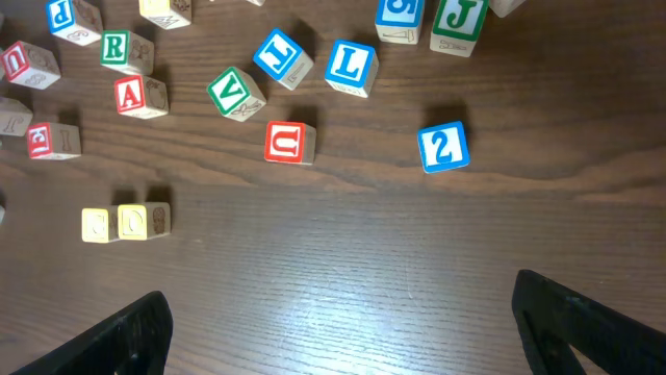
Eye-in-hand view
With the gripper fingers opening to 75 millimeters, is the block @ (283,58) narrow enough to fit between them?
A. No B. Yes

B

Moving the blue-bordered cube @ (442,142) horizontally to reach the block @ (283,58): right or left?
A. left B. right

A

which way does the blue-bordered cube @ (442,142) move in the image to get to the block @ (283,58), up or down?
A. down B. up

B

